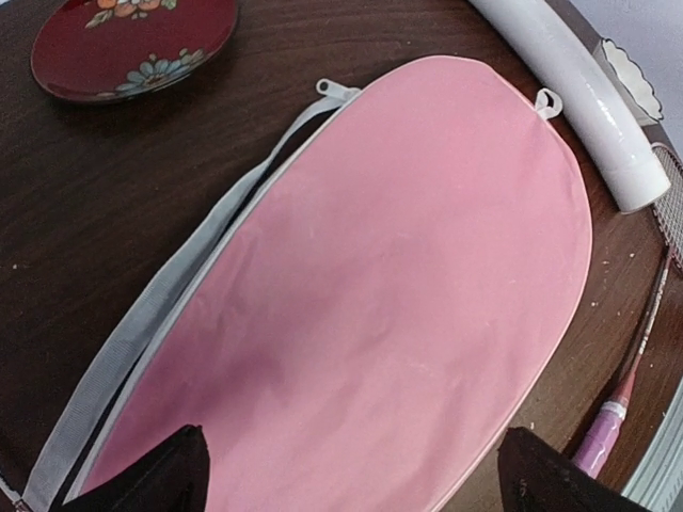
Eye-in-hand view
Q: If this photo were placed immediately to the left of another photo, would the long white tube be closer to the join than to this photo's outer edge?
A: yes
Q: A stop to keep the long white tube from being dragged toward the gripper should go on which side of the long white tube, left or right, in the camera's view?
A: left
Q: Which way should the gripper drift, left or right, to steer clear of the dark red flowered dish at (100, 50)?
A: right
